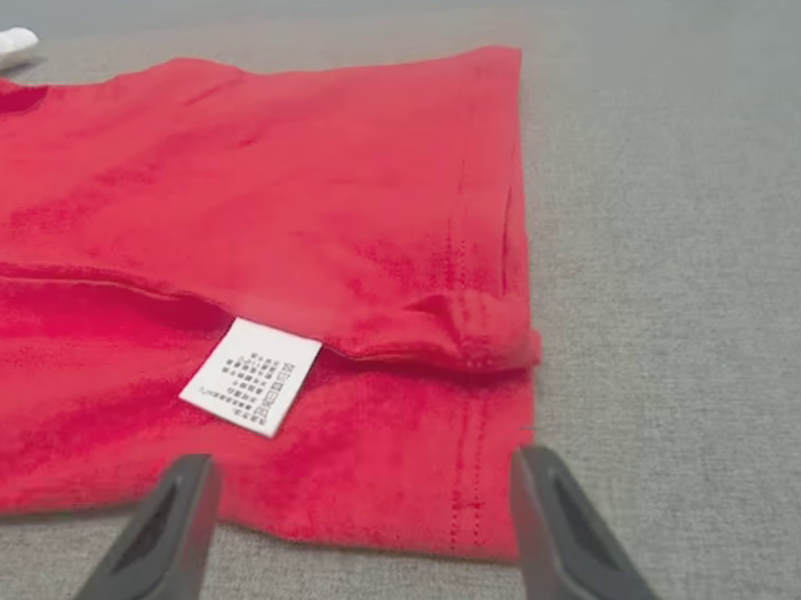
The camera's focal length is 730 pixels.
In this image, the depth of the white care label is roughly 19 centimetres.
